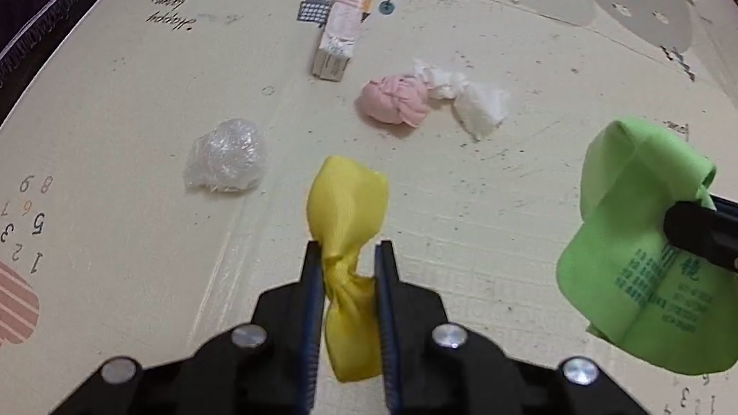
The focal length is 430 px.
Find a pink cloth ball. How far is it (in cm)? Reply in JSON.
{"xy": [393, 103], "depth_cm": 44.3}
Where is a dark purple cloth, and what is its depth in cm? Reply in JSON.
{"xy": [1, 12], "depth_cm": 43.2}
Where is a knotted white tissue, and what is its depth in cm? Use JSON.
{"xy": [469, 95], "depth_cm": 47.2}
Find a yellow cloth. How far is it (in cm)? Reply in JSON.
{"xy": [348, 213], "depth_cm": 11.7}
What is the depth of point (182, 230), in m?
0.387
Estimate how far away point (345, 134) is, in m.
0.466
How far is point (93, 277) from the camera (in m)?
0.349
